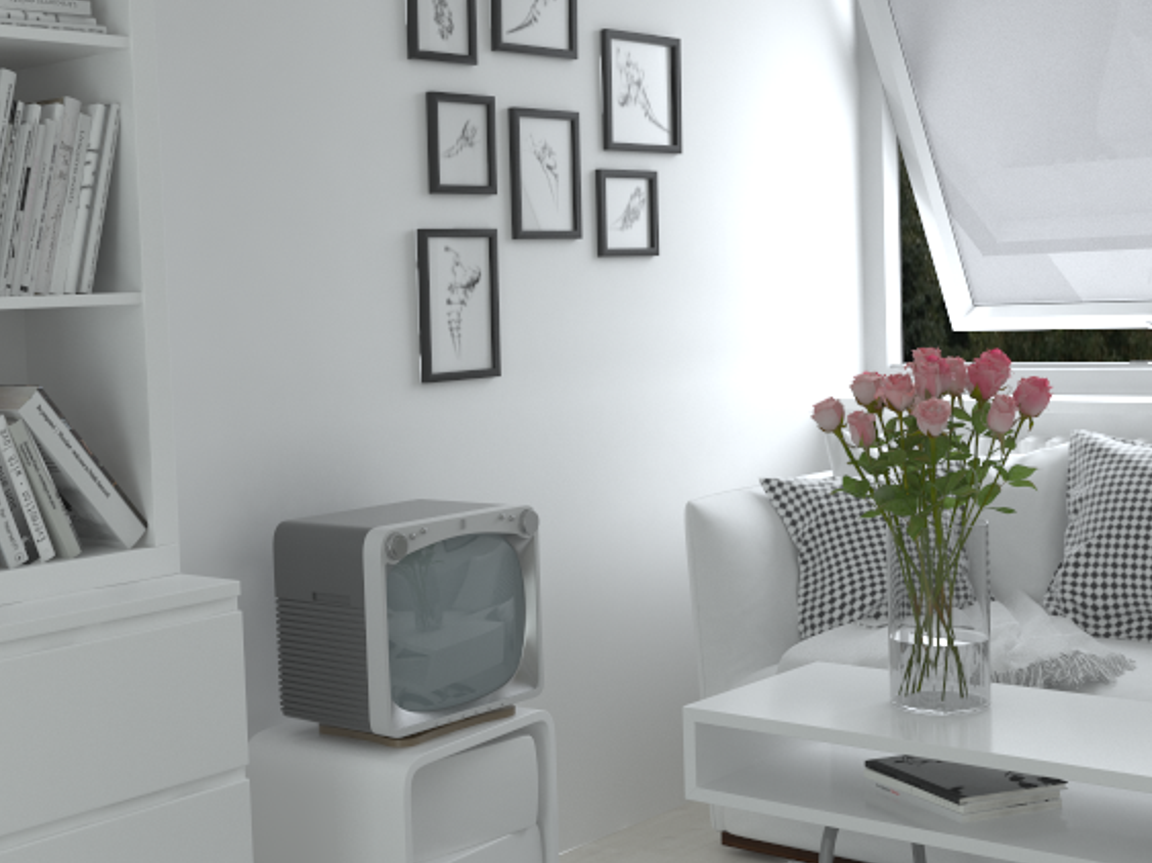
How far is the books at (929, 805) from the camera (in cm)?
297.9
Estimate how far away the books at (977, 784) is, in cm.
298.1
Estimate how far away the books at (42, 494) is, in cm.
265.9
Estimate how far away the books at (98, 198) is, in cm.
274.7
